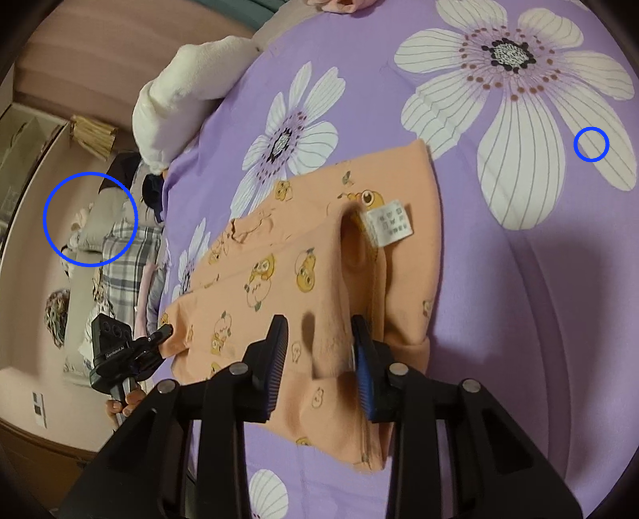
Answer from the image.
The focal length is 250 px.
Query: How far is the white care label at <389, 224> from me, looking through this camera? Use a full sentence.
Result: Along the camera's viewing axis, the white care label at <389, 224> is 13.2 centimetres out.
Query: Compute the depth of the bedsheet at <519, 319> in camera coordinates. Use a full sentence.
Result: The estimated depth of the bedsheet at <519, 319> from the camera is 8.3 centimetres.
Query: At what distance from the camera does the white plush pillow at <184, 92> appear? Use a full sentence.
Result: From the lens, the white plush pillow at <184, 92> is about 33.7 centimetres away.
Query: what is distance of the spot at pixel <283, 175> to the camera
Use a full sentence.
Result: Measured from the camera, the spot at pixel <283, 175> is 27.4 centimetres away.
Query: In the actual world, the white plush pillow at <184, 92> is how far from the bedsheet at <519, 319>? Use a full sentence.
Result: The bedsheet at <519, 319> lies at a distance from the white plush pillow at <184, 92> of about 56.2 centimetres.
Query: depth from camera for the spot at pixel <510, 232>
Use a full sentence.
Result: From where the picture was taken, the spot at pixel <510, 232> is about 9.4 centimetres away.
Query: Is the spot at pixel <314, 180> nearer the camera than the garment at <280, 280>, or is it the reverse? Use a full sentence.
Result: Between the spot at pixel <314, 180> and the garment at <280, 280>, the lens is nearest to the garment at <280, 280>.
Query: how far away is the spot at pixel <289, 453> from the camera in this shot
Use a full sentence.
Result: From the viewpoint of this photo, the spot at pixel <289, 453> is 15.1 centimetres away.
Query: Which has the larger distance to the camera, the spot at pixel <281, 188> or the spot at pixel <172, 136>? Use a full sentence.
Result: Given the spot at pixel <281, 188> and the spot at pixel <172, 136>, the farther one from the lens is the spot at pixel <172, 136>.
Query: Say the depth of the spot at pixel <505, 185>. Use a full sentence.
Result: The spot at pixel <505, 185> lies at roughly 9.9 centimetres from the camera.
